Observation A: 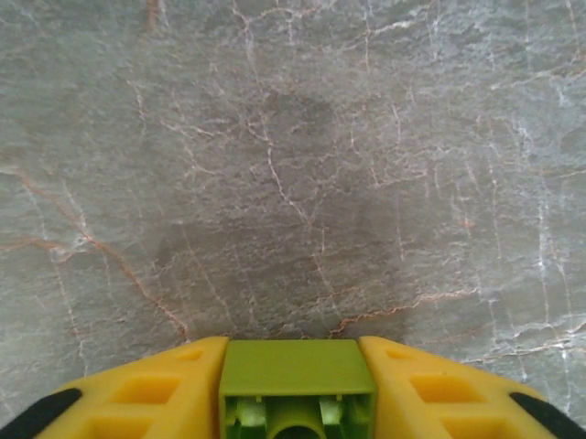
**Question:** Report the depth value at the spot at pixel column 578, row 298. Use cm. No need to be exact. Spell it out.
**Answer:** Ten centimetres

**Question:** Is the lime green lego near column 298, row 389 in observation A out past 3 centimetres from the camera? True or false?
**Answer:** True

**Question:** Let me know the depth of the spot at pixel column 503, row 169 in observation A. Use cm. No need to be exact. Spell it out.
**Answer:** Nine centimetres

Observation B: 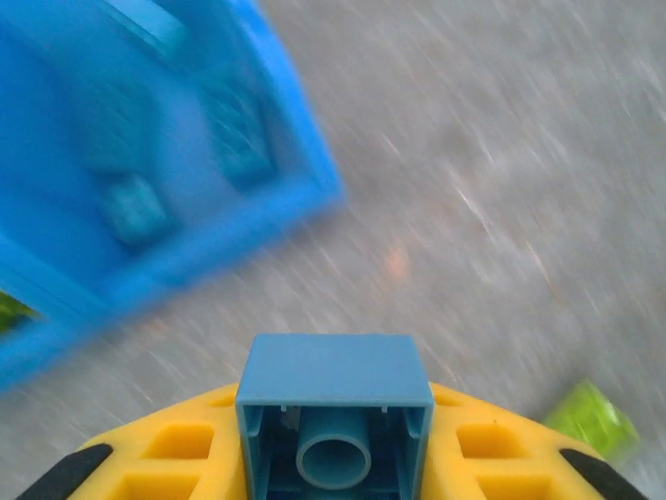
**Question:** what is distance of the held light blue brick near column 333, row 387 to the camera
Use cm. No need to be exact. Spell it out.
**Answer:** Seven centimetres

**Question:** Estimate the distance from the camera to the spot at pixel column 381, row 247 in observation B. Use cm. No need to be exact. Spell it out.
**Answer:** Twenty-six centimetres

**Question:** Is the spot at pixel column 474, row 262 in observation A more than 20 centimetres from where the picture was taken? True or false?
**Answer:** False

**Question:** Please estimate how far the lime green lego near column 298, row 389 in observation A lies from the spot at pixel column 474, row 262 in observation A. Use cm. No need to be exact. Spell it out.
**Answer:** Six centimetres

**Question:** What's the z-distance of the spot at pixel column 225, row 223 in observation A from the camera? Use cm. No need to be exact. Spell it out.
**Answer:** Nine centimetres

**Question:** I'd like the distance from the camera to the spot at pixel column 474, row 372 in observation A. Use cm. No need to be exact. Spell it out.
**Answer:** Seven centimetres

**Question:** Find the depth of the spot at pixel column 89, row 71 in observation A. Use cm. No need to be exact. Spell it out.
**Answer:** Eight centimetres

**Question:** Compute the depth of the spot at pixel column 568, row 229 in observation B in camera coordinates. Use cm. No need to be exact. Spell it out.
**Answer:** Twenty-five centimetres

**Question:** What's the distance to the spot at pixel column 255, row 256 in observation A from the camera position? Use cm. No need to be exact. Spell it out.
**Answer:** Nine centimetres

